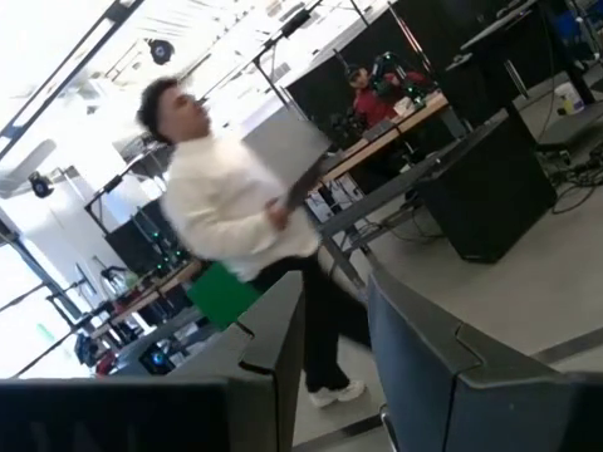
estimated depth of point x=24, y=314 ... 4.034 meters
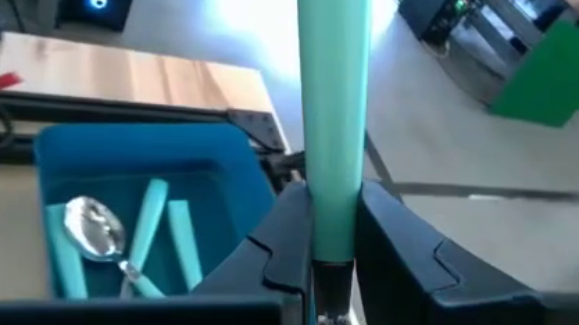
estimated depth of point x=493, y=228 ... 2.075 meters
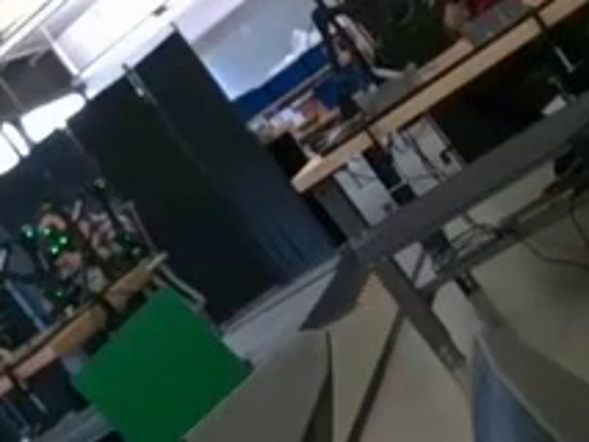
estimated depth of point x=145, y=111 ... 5.041 meters
